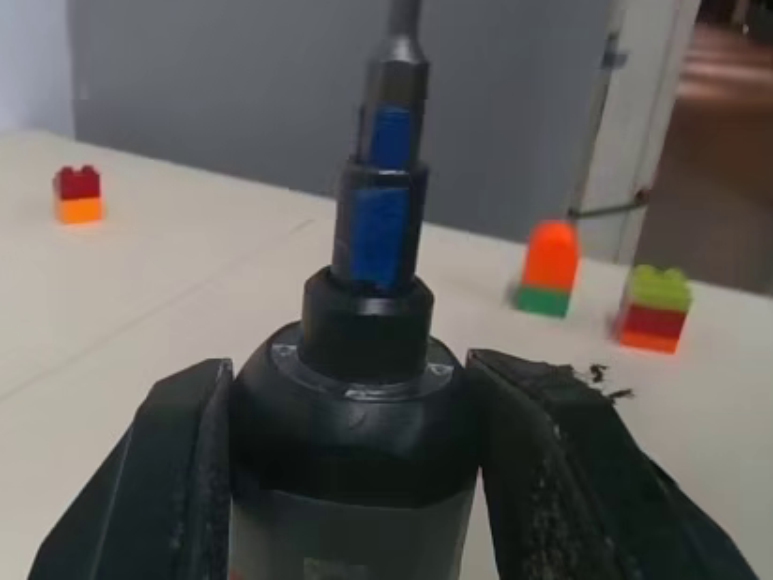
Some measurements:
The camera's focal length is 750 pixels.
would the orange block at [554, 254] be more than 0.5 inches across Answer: Yes
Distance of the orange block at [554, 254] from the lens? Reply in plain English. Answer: Looking through the camera, the orange block at [554, 254] is about 46.1 centimetres away.
